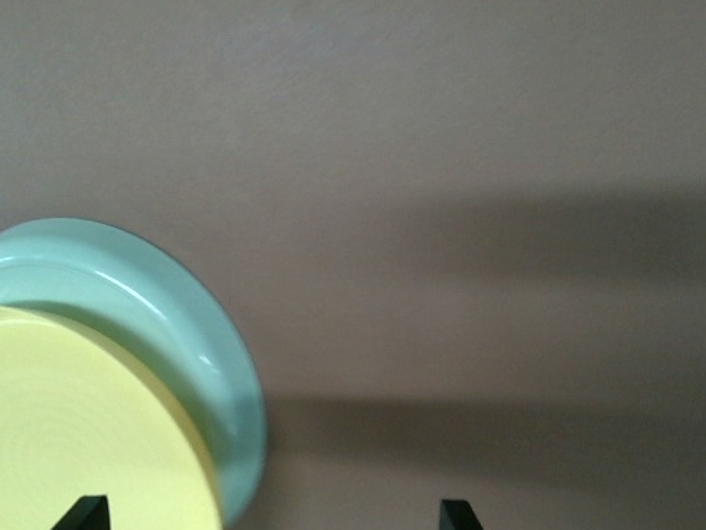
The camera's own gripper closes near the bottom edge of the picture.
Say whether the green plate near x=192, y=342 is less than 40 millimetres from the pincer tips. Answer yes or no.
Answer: no
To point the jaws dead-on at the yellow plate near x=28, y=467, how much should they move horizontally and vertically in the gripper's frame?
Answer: left by 132 millimetres and down by 31 millimetres
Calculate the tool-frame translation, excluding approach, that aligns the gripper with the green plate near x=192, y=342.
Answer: left by 40 millimetres and up by 38 millimetres
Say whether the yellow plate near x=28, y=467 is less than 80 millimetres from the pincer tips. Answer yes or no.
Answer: no
